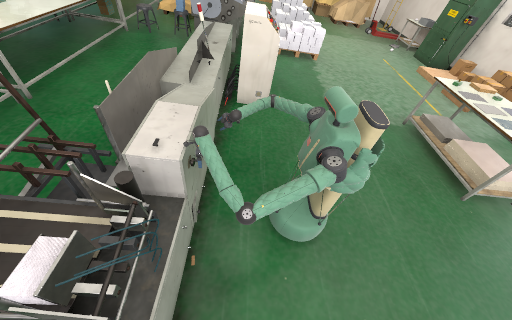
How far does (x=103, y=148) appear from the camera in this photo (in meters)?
2.261

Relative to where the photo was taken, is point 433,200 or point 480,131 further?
point 480,131

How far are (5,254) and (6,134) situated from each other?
6.810 ft

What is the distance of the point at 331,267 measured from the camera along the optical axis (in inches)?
69.06

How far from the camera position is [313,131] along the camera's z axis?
1401mm

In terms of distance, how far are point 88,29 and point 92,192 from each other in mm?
5094

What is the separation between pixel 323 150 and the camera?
1214 millimetres

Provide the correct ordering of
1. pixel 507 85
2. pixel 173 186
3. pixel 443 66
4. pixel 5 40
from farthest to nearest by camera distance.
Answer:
pixel 443 66 > pixel 507 85 > pixel 5 40 > pixel 173 186

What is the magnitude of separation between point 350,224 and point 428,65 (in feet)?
20.866

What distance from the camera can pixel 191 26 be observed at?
5366mm

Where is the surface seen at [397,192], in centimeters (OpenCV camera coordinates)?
(164.5, 37.8, 245.0)

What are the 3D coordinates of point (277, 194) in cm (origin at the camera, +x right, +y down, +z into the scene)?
(11.1, 17.7, 108.3)

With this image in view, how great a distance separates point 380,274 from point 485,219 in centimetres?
166.3

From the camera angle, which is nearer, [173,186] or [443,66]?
[173,186]

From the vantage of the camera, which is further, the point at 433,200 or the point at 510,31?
the point at 510,31

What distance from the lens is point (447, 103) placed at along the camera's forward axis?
173.41 inches

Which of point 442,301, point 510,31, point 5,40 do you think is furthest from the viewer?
point 510,31

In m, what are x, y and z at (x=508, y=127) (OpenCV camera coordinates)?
(2.667, -0.343, 2.225)

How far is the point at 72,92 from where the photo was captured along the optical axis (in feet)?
9.308

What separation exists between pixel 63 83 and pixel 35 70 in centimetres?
57.3

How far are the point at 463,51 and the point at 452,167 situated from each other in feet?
16.961

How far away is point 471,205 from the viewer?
248.1 cm

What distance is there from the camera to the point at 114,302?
0.985 m
